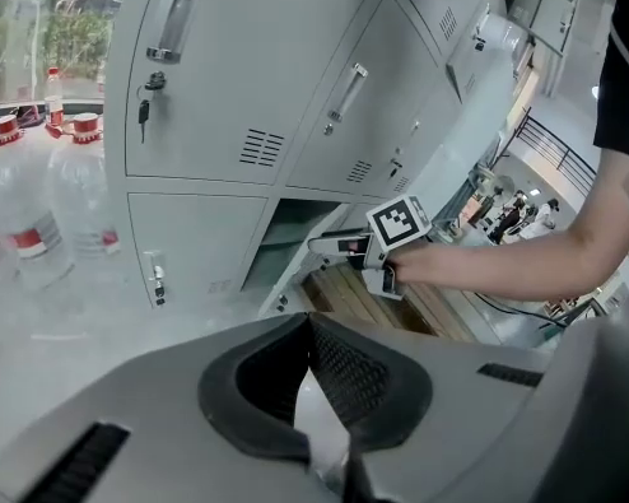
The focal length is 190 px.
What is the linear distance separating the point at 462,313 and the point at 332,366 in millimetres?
1307

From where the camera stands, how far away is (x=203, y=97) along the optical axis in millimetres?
180

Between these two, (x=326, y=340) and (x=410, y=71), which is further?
(x=410, y=71)

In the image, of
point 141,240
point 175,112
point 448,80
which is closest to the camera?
point 175,112

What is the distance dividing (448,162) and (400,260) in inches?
25.58

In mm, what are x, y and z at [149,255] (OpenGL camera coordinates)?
(-348, -19, -332)

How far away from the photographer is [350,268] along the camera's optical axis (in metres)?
1.026

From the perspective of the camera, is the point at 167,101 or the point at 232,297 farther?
the point at 232,297

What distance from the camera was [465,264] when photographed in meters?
0.244

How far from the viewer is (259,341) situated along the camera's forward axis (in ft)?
0.257

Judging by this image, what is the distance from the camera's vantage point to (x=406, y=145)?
50.9cm

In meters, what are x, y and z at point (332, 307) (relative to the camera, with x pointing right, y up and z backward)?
(0.081, -0.244, -0.838)

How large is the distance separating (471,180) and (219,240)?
195.4 centimetres

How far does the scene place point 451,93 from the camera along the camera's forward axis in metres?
0.412

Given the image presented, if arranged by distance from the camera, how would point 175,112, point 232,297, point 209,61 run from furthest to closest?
1. point 232,297
2. point 175,112
3. point 209,61

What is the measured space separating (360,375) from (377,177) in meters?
0.587

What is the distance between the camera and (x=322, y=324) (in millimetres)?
99

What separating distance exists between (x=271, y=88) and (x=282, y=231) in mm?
496

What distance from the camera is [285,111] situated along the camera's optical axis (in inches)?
10.15

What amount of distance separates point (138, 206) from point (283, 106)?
11.62 inches

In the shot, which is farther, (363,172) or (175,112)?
(363,172)

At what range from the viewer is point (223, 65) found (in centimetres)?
16.0

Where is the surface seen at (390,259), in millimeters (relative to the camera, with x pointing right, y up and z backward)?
(118, -14, -296)
